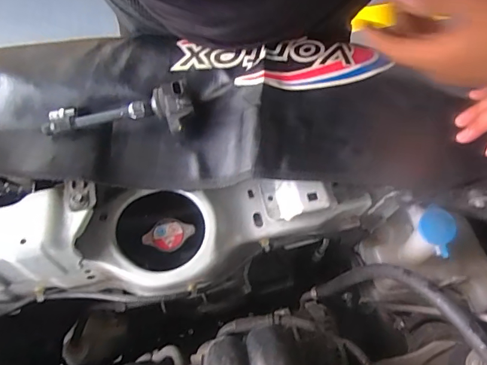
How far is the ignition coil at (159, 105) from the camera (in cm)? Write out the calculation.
Opposite edges: (47, 135), (191, 100)
Real size ~ 16.9 cm
Size in pixels = sqrt((191 - 47)**2 + (135 - 100)**2) = 148 px
Focal length ~ 410 px
Depth = focal length * real size / size in pixels = 410 * 16.9 / 148 = 46.8 cm
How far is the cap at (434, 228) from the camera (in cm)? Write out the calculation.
Opposite edges: (454, 216), (436, 254)
Real size ~ 5.2 cm
Size in pixels = sqrt((454 - 436)**2 + (254 - 216)**2) = 42 px
Depth = focal length * real size / size in pixels = 410 * 5.2 / 42 = 50.8 cm
